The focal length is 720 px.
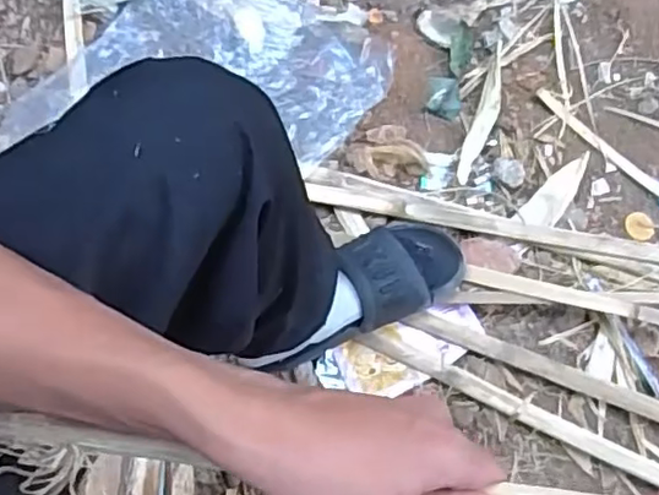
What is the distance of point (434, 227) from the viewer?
851mm

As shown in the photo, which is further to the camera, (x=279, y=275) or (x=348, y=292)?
(x=348, y=292)

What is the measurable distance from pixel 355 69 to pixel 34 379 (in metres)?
0.710

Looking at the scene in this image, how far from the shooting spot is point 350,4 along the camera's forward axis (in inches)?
39.83

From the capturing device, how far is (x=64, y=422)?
1.166 ft

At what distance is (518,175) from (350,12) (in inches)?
13.03

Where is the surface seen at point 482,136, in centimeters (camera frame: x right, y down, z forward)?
(19.9, -14.2, 91.5)

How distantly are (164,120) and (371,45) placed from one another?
0.647m

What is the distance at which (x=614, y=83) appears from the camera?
3.099ft

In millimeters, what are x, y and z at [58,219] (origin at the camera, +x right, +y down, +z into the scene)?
(-134, -13, 376)

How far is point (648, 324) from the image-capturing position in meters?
0.811

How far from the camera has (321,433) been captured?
0.305 metres

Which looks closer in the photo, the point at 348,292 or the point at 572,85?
the point at 348,292

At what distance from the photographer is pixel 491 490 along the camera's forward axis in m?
0.336

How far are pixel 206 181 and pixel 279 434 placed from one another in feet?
0.459

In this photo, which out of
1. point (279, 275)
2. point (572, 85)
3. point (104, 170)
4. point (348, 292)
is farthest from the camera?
point (572, 85)

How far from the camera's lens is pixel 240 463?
11.94 inches

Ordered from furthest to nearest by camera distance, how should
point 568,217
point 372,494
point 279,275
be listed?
1. point 568,217
2. point 279,275
3. point 372,494

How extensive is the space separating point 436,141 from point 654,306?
1.121ft

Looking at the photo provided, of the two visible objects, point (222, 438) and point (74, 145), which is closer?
point (222, 438)

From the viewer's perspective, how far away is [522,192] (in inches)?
35.13

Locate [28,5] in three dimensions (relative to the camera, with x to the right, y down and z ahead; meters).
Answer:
(-0.413, -0.334, 1.056)

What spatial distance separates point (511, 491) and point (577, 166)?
626 mm
